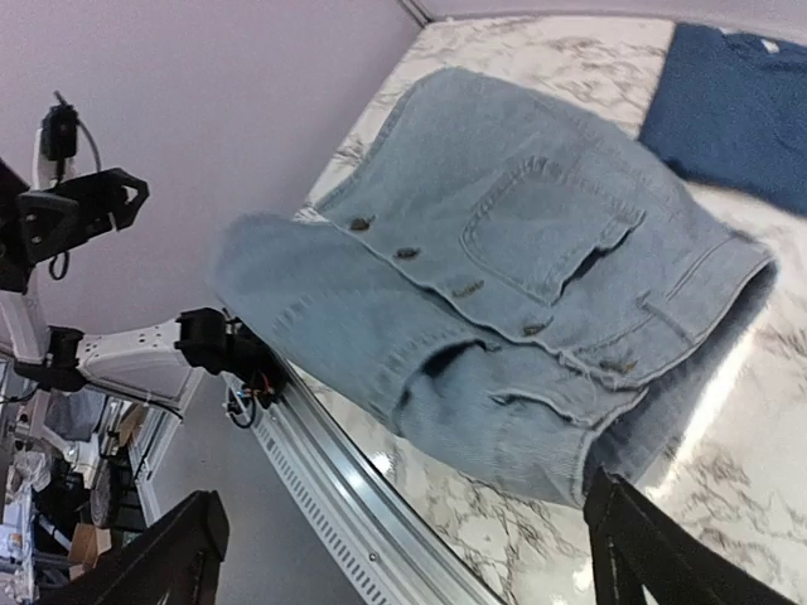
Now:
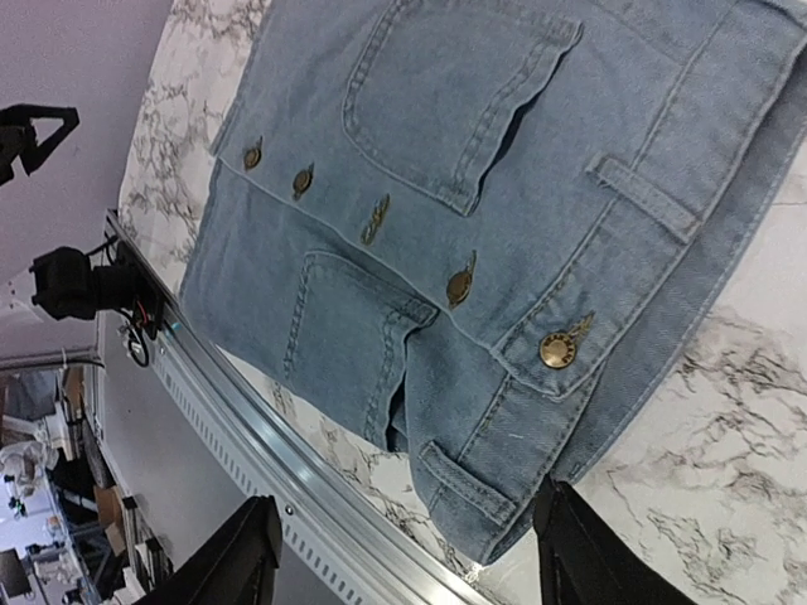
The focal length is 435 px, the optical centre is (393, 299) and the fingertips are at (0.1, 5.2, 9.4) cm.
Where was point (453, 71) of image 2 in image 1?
[554, 223]
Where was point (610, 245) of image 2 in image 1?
[649, 334]
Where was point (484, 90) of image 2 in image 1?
[574, 237]
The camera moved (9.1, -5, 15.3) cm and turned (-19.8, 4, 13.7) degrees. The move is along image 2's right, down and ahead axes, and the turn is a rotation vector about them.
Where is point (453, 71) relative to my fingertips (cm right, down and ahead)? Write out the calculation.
Match in image 1: (554, 223)
Lens distortion: too large to triangulate
Estimated depth ≈ 22.4 cm
Right of the camera ≈ 3.4 cm
Down from the camera ≈ -13.1 cm
From the fingertips = (right, down, depth) - fingertips = (3.4, -13.1, 22.4) - (0.1, 5.2, 9.4) = (3.3, -18.3, 13.0) cm
Between the fingers? no
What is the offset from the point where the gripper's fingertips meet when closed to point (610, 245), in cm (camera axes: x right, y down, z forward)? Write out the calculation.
Match in image 1: (649, 334)
Lens distortion: too large to triangulate
Estimated depth ≈ 17.8 cm
Right of the camera ≈ 9.8 cm
Down from the camera ≈ -2.5 cm
From the fingertips = (right, down, depth) - fingertips = (9.8, -2.5, 17.8) - (0.1, 5.2, 9.4) = (9.7, -7.7, 8.4) cm
Between the fingers? no
